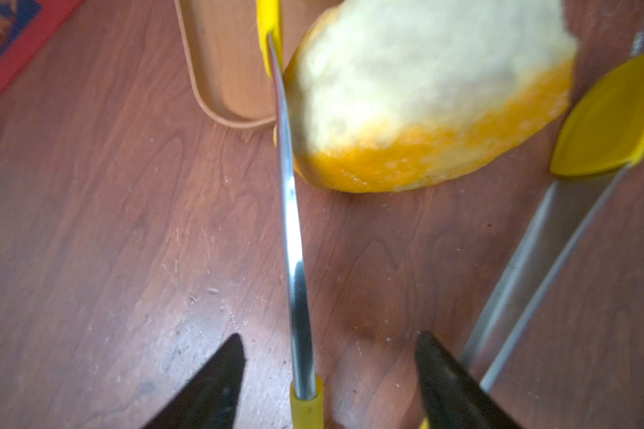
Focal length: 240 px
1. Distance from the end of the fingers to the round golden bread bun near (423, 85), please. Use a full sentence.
Measured at the fingertips, my distance to the round golden bread bun near (423, 85) is 9.5 cm.
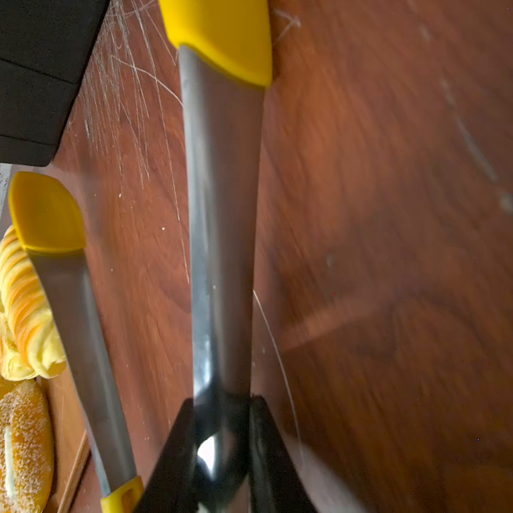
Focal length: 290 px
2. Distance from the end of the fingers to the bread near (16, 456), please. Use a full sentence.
Measured at the fingertips, my distance to the bread near (16, 456) is 26.7 cm.
